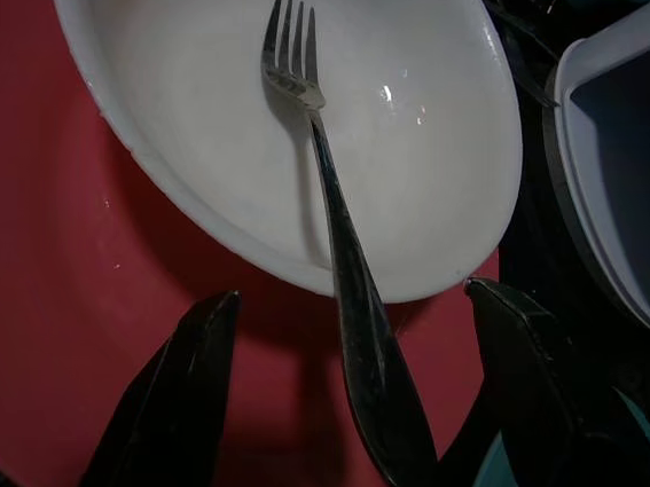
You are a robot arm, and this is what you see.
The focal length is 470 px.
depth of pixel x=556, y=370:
2.9 in
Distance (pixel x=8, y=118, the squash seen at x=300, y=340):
squash not found
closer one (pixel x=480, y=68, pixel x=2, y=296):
pixel x=2, y=296
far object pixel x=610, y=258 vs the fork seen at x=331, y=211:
pixel x=610, y=258
